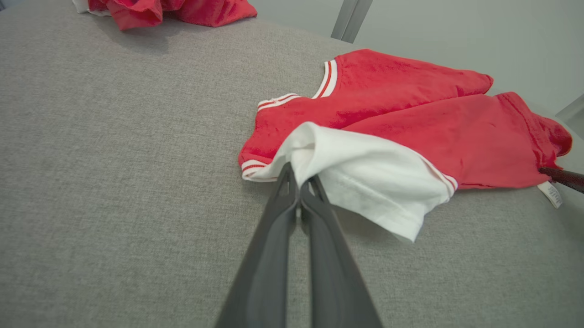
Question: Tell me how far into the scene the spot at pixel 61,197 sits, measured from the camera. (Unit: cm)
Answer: 12.7 cm.

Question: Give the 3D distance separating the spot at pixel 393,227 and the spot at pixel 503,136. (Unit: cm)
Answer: 22.9 cm.

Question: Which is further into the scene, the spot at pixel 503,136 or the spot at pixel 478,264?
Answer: The spot at pixel 503,136.

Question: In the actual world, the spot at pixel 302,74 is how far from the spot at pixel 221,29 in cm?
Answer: 12.8 cm.

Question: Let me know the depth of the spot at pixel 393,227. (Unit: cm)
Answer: 13.9 cm.

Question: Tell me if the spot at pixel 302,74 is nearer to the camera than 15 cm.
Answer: No.

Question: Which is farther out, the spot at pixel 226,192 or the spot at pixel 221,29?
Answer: The spot at pixel 221,29.

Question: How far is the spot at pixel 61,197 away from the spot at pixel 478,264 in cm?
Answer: 29.8 cm.

